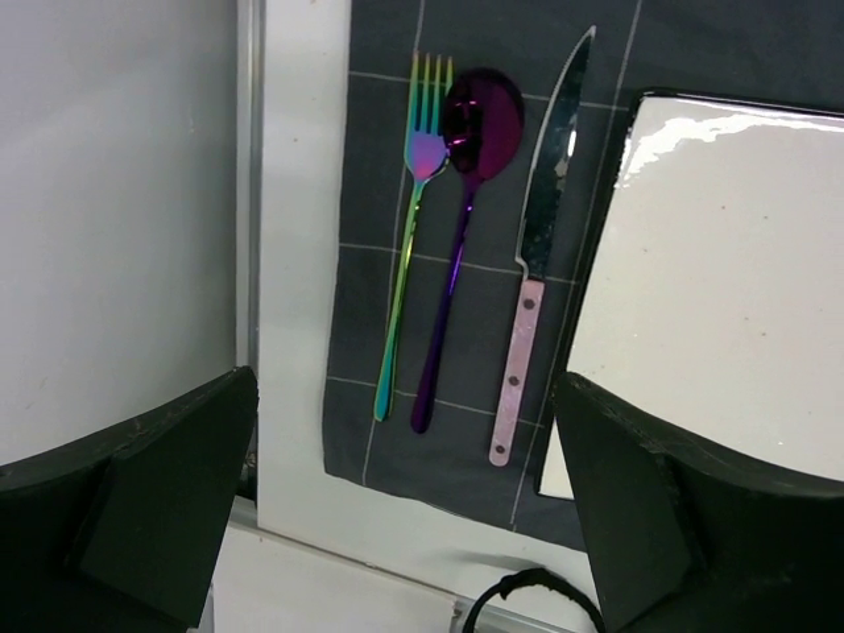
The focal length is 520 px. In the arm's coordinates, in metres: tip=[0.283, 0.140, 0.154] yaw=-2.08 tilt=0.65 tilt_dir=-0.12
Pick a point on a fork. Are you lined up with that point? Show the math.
Fork: pixel (426, 157)
Spot straight below the gripper: (487, 281)
Error right in the image ≈ -0.032 m
Error up in the image ≈ 0.066 m
Image right, in the arm's axes = (cos(yaw), sin(yaw)) = (cos(-2.08), sin(-2.08)) = (-0.487, -0.873)
Image up, in the arm's axes = (-sin(yaw), cos(yaw)) = (0.873, -0.487)
Move = error right × image right + error up × image up = -0.032 × (-0.487, -0.873) + 0.066 × (0.873, -0.487) = (0.073, -0.004) m
Target = tip + move = (0.283, 0.140) + (0.073, -0.004) = (0.356, 0.136) m
Distance to move = √(0.073² + (-0.004)²) = 0.073 m
Lined up (within 0.02 m)? 0.073 ≥ 0.02, so no
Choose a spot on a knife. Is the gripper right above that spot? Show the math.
Knife: pixel (555, 145)
Spot straight below the gripper: (487, 281)
Error right in the image ≈ 0.033 m
Error up in the image ≈ 0.070 m
Image right, in the arm's axes = (cos(yaw), sin(yaw)) = (cos(-2.08), sin(-2.08)) = (-0.487, -0.873)
Image up, in the arm's axes = (-sin(yaw), cos(yaw)) = (0.873, -0.487)
Move = error right × image right + error up × image up = 0.033 × (-0.487, -0.873) + 0.070 × (0.873, -0.487) = (0.045, -0.063) m
Target = tip + move = (0.283, 0.140) + (0.045, -0.063) = (0.328, 0.077) m
Distance to move = √(0.045² + (-0.063)²) = 0.077 m
Lined up (within 0.02 m)? 0.077 ≥ 0.02, so no
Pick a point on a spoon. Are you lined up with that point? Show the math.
Spoon: pixel (484, 106)
Spot straight below the gripper: (487, 281)
Error right in the image ≈ 0.002 m
Error up in the image ≈ 0.086 m
Image right, in the arm's axes = (cos(yaw), sin(yaw)) = (cos(-2.08), sin(-2.08)) = (-0.487, -0.873)
Image up, in the arm's axes = (-sin(yaw), cos(yaw)) = (0.873, -0.487)
Move = error right × image right + error up × image up = 0.002 × (-0.487, -0.873) + 0.086 × (0.873, -0.487) = (0.074, -0.044) m
Target = tip + move = (0.283, 0.140) + (0.074, -0.044) = (0.357, 0.096) m
Distance to move = √(0.074² + (-0.044)²) = 0.086 m
Lined up (within 0.02 m)? 0.086 ≥ 0.02, so no
